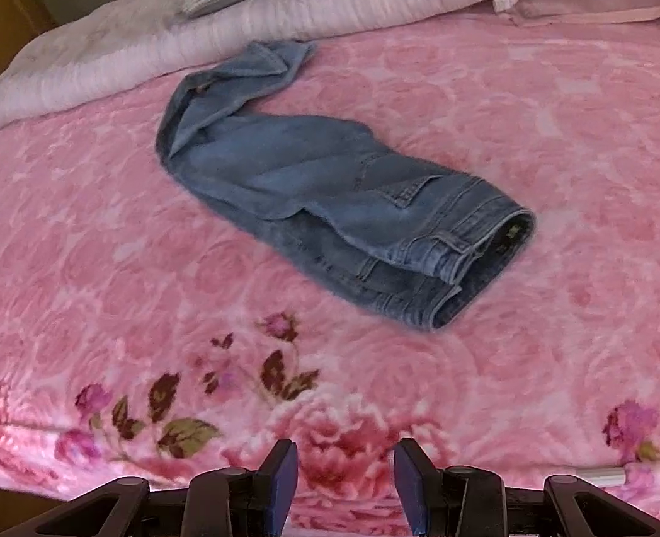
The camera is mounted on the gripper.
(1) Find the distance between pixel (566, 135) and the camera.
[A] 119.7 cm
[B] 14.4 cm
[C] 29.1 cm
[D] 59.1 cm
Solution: D
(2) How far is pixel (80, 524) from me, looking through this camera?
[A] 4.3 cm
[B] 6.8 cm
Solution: B
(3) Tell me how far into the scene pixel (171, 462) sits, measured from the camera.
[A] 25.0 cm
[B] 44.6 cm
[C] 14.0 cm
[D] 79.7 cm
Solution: B
